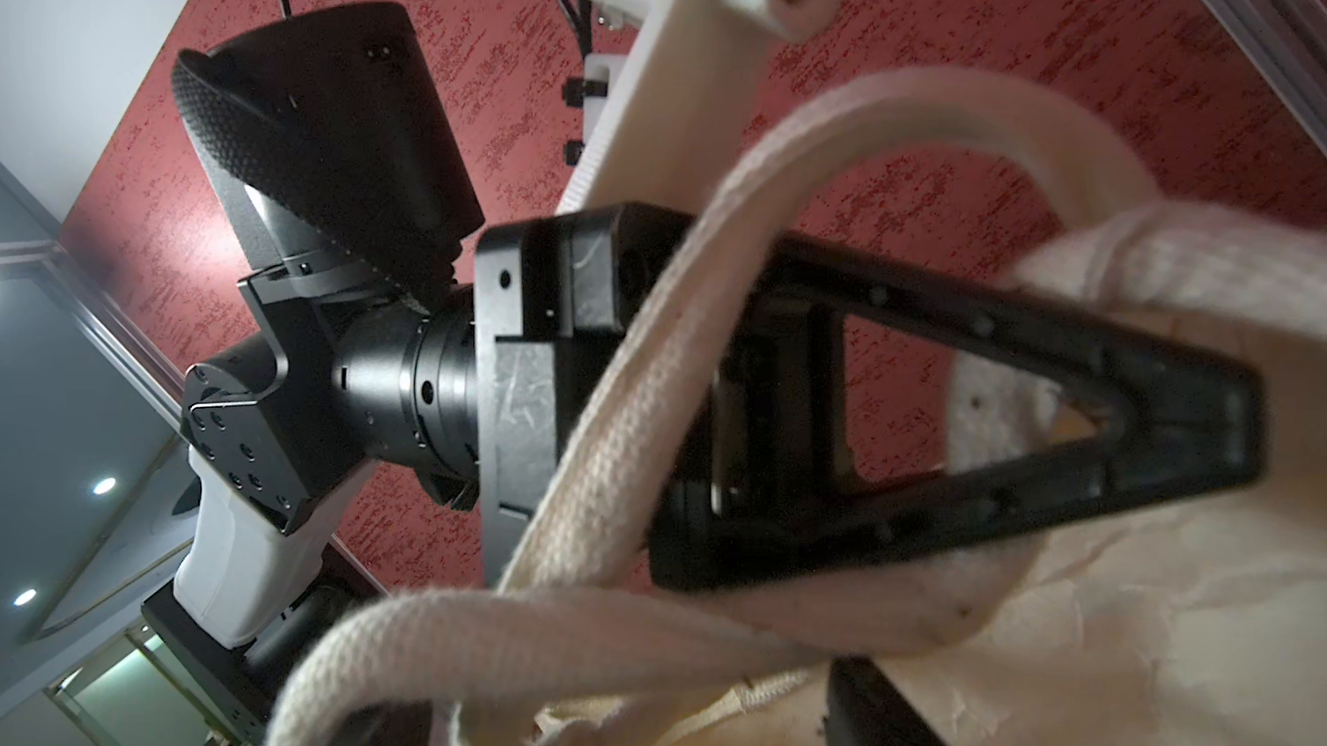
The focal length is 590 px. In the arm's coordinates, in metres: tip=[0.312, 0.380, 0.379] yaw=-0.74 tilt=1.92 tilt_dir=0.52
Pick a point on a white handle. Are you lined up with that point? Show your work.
White handle: pixel (698, 343)
Going straight down, the gripper lands at: (612, 683)
Gap right in the picture: about 0.044 m
Gap up in the picture: about -0.003 m
Picture right, in the arm's axes = (cos(yaw), sin(yaw)) = (cos(-0.74), sin(-0.74)) = (0.738, -0.674)
Picture up, in the arm's axes = (-sin(yaw), cos(yaw)) = (0.674, 0.738)
Move = gap right * picture right + gap up * picture up = 0.044 * (0.738, -0.674) + (-0.003) * (0.674, 0.738) = (0.030, -0.032) m
New position = tip + move = (0.312, 0.380) + (0.030, -0.032) = (0.342, 0.348) m
Length of the move = sqrt(0.030^2 + (-0.032)^2) = 0.044 m
Lined up (within 0.02 m)? 0.044 >= 0.02, so no
